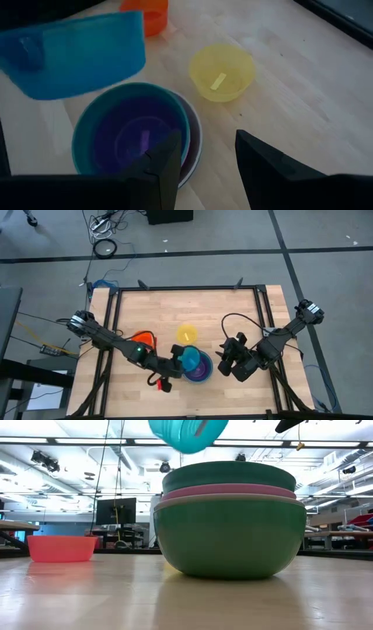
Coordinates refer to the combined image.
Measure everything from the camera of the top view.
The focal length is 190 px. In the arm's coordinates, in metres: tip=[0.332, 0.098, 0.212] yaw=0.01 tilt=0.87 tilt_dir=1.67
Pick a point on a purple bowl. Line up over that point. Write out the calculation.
Purple bowl: pixel (133, 137)
Where the gripper would land: (208, 184)
Offset right in the image ≈ -0.112 m
Offset up in the image ≈ 0.063 m
Image right, in the arm's axes = (cos(yaw), sin(yaw)) = (cos(0.01), sin(0.01)) = (1.000, 0.010)
Image up, in the arm's axes = (-sin(yaw), cos(yaw)) = (-0.010, 1.000)
Move = offset right · image right + offset up · image up = -0.112 · (1.000, 0.010) + 0.063 · (-0.010, 1.000) = (-0.113, 0.062) m
Target = tip + move = (0.332, 0.098) + (-0.113, 0.062) = (0.219, 0.160) m
Distance to move = √((-0.113)² + 0.062²) = 0.129 m
Lined up already (within 0.02 m)? 0.129 ≥ 0.02, so no
